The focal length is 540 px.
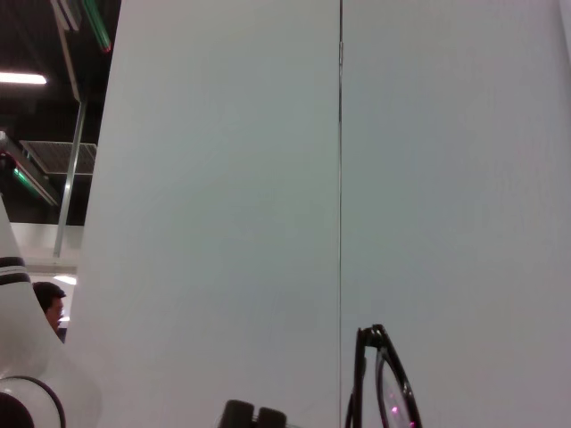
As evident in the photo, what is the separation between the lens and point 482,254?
2.509 ft

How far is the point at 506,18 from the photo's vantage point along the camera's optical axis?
0.891 meters

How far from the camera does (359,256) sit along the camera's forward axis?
0.776 m

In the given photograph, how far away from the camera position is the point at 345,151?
2.728ft

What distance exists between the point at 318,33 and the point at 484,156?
0.340 m

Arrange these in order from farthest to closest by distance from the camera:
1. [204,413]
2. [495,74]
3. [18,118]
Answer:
[18,118]
[495,74]
[204,413]

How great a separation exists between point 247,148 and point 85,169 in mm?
3261

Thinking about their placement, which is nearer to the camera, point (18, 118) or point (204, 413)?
point (204, 413)

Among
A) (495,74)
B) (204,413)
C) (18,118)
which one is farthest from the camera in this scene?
(18,118)

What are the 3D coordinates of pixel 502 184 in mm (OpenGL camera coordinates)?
(309, 46, -796)

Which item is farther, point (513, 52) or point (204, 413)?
point (513, 52)

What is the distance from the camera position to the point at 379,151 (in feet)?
2.715

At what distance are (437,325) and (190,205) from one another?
1.301ft

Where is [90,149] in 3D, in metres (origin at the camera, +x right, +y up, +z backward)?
(-1.373, 0.454, -3.717)

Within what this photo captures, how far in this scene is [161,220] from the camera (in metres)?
0.814

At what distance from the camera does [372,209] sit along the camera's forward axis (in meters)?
0.797

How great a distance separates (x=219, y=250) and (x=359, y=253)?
0.204 metres

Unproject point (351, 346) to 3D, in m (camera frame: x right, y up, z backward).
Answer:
(0.081, -0.177, -0.734)

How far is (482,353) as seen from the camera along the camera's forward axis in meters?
0.722

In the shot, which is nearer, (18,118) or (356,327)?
(356,327)

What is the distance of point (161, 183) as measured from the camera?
834 millimetres

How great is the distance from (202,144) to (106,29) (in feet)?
9.259

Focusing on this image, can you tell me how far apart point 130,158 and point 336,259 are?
361mm
